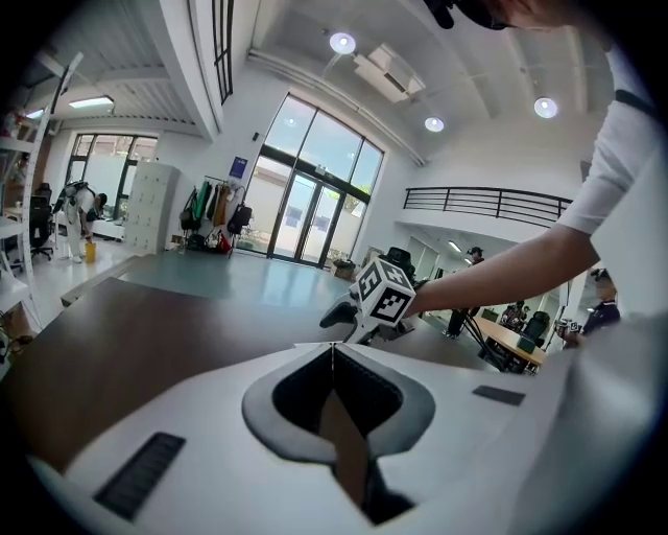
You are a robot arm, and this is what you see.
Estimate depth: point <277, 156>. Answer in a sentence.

Looking through the camera, point <277, 156> is about 136.1 in away.

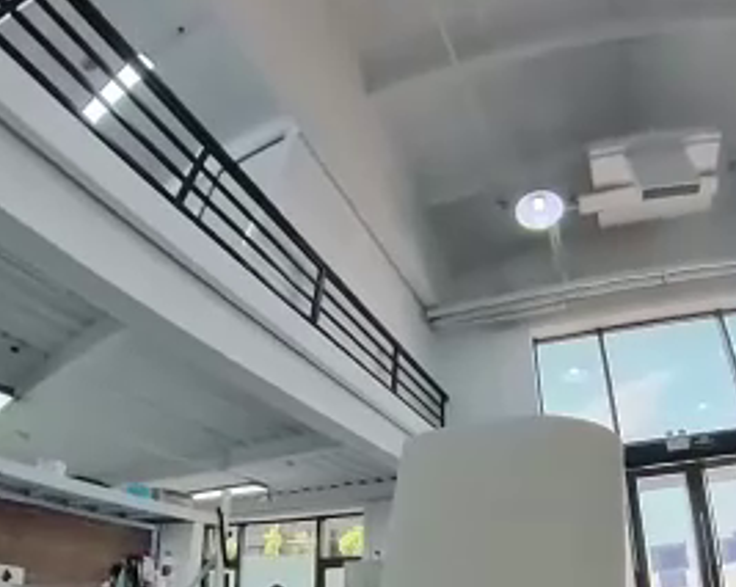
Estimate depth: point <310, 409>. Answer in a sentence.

Looking through the camera, point <310, 409> is about 111.0 in away.

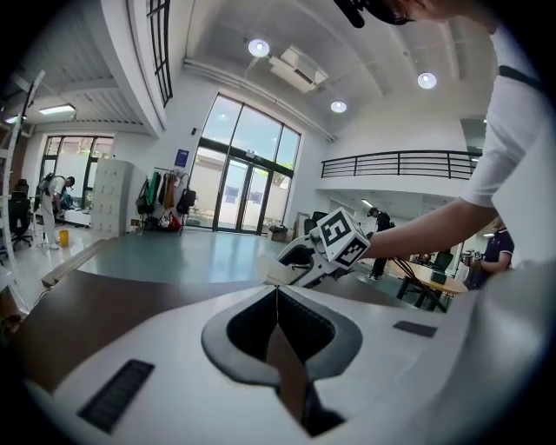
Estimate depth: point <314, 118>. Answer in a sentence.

Looking through the camera, point <314, 118> is about 185.8 in away.

